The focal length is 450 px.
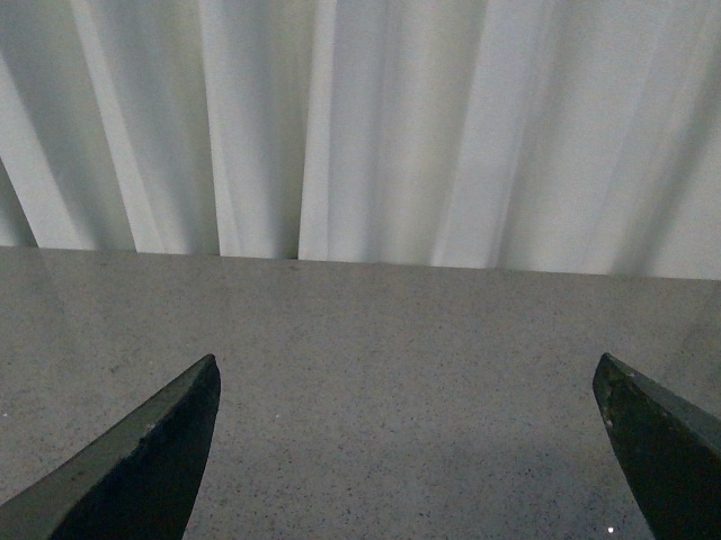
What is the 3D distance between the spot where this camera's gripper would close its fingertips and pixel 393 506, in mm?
301

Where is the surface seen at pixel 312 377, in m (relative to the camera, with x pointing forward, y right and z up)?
(0.479, -0.051, -0.107)

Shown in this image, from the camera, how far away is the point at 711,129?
0.559m

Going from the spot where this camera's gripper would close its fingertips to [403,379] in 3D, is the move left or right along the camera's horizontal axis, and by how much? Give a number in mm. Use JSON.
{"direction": "right", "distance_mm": 38}

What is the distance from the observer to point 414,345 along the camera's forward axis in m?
0.527

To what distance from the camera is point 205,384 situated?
91mm

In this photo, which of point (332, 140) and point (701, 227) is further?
point (701, 227)

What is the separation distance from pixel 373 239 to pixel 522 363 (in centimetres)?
28.1

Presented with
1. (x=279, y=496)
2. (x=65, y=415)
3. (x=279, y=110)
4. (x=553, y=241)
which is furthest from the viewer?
(x=553, y=241)

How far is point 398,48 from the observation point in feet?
1.755

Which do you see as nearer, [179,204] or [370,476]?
[370,476]

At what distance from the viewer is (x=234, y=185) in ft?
2.055

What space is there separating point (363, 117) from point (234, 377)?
1.149 ft

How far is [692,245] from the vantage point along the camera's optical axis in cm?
64.3

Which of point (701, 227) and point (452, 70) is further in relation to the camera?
point (701, 227)

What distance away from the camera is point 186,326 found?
549 mm

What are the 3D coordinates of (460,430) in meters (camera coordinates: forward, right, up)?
(0.422, 0.094, -0.145)

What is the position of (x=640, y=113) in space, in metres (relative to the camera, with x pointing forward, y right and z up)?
(0.547, 0.345, 0.201)

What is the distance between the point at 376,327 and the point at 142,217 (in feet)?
1.278

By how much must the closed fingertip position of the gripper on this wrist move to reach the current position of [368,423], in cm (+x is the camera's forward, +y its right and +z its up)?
(32.5, -0.1, -11.8)

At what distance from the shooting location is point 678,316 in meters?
0.590

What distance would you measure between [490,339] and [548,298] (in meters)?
0.138

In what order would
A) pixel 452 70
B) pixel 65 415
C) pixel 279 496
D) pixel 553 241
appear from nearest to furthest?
pixel 279 496, pixel 65 415, pixel 452 70, pixel 553 241

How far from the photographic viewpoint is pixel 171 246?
693 mm

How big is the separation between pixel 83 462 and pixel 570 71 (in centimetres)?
60.8

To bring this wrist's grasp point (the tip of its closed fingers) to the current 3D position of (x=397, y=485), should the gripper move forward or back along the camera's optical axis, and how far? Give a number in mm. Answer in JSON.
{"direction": "forward", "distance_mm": 270}

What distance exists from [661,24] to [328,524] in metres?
0.607
